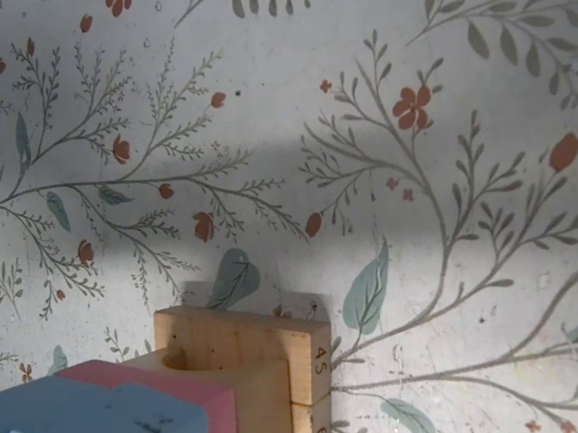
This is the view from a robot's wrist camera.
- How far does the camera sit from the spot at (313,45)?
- approximately 0.165 m
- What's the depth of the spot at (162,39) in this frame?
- approximately 0.205 m
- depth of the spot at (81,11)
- approximately 0.233 m
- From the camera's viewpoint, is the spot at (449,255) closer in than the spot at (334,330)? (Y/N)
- Y
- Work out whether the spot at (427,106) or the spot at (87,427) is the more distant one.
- the spot at (427,106)
